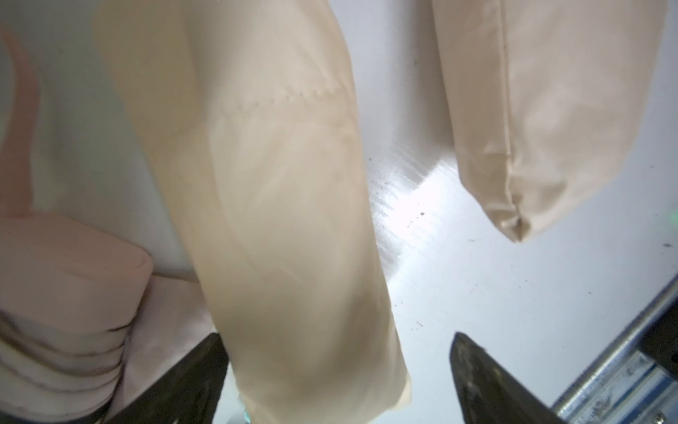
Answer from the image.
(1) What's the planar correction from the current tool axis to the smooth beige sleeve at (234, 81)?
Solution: left 2.7 centimetres and up 8.8 centimetres
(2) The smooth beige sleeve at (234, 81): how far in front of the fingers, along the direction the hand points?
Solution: 0.7 centimetres
